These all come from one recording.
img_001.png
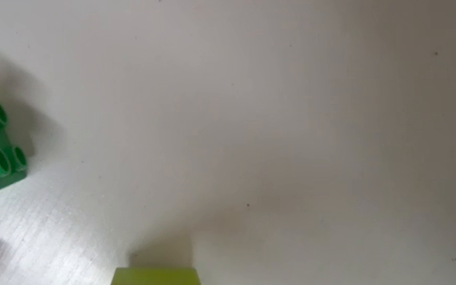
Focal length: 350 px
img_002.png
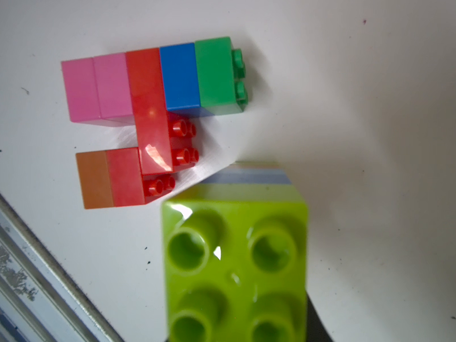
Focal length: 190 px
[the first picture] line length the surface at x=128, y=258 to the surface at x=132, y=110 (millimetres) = 56
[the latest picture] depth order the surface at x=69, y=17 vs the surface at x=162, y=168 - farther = surface at x=69, y=17
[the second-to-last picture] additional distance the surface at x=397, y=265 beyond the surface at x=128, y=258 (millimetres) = 30
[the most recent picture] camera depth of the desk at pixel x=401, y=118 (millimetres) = 113
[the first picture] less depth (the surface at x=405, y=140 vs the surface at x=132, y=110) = surface at x=132, y=110
